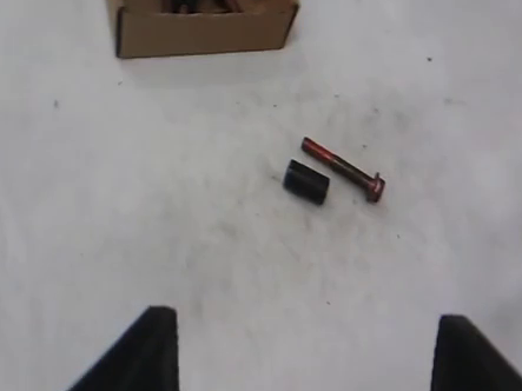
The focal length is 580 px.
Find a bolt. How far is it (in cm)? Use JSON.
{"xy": [343, 170], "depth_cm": 37.9}
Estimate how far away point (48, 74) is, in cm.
36.2
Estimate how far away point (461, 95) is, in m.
0.47
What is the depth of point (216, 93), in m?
0.40
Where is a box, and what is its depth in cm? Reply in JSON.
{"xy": [209, 30], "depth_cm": 38.5}
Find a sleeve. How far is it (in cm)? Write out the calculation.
Location: (308, 181)
Edges: (285, 173), (326, 193)
Apparent size = sqrt((326 - 285)^2 + (193 - 173)^2) = 46 px
Real size ≈ 2.8 cm
Distance from the camera = focal length * real size / apparent size = 580 * 2.8 / 46 = 35.3 cm
